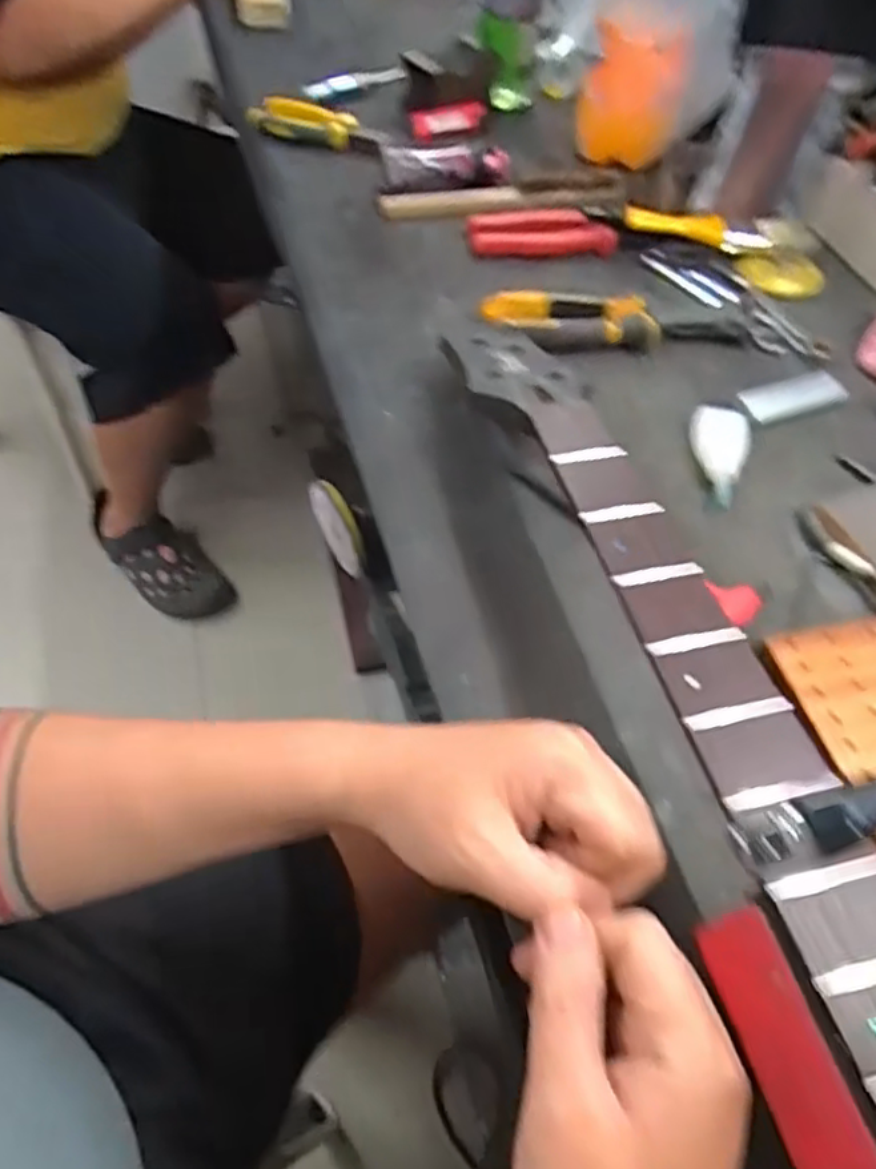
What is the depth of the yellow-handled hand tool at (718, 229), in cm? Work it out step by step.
Edge pixels: (623, 225), (817, 242)
True size parallel to the image plane ≈ 17.2 cm
Size in the image = √((817 - 623)² + (242 - 225)²) = 195 px
Focal length ≈ 800 px
Distance = focal length · true size / size in the image = 800 · 17.2 / 195 = 70.6 cm
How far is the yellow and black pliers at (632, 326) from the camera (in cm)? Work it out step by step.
Edge pixels: (479, 315), (801, 330)
True size parallel to the image plane ≈ 25.0 cm
Size in the image = √((801 - 479)² + (330 - 315)²) = 322 px
Distance = focal length · true size / size in the image = 800 · 25.0 / 322 = 62.1 cm
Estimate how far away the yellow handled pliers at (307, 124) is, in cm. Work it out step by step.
Edge pixels: (247, 111), (384, 138)
True size parallel to the image plane ≈ 14.0 cm
Size in the image = √((384 - 247)² + (138 - 111)²) = 140 px
Distance = focal length · true size / size in the image = 800 · 14.0 / 140 = 80.0 cm
